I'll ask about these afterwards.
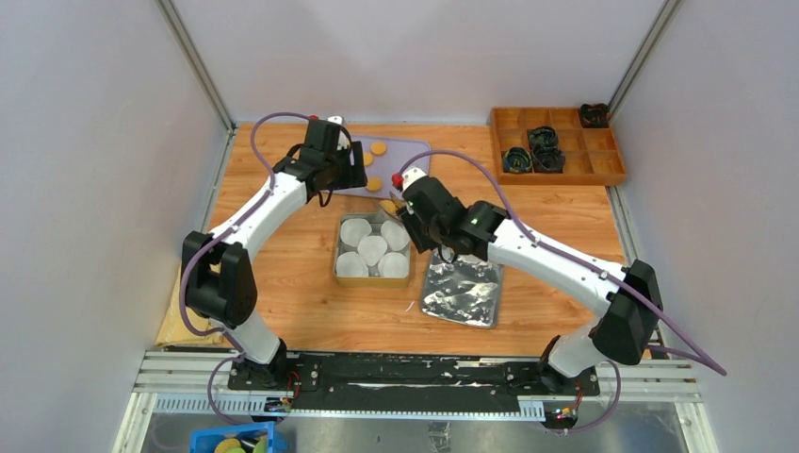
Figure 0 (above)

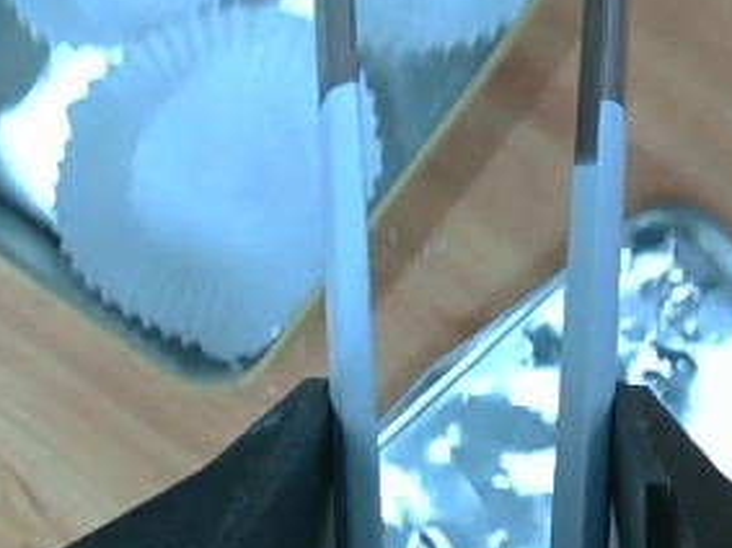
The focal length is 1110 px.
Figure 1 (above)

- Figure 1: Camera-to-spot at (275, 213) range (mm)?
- 307mm
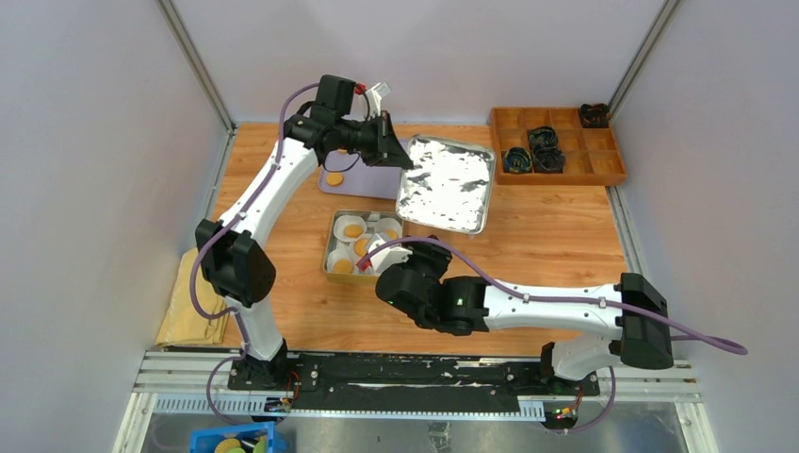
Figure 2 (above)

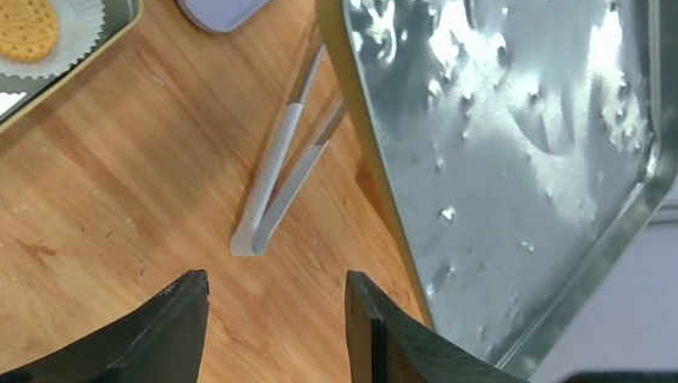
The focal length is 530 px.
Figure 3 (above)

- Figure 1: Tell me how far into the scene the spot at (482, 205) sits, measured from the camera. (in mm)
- 317mm
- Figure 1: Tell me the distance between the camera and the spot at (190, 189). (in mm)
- 307mm
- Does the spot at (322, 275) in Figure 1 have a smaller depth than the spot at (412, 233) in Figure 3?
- nope
